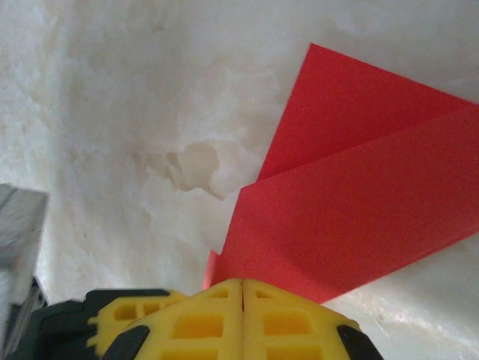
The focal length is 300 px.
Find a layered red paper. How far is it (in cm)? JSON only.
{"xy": [367, 187], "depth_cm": 8.9}
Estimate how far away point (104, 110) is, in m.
0.203
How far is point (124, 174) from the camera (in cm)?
19.8
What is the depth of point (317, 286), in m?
0.107
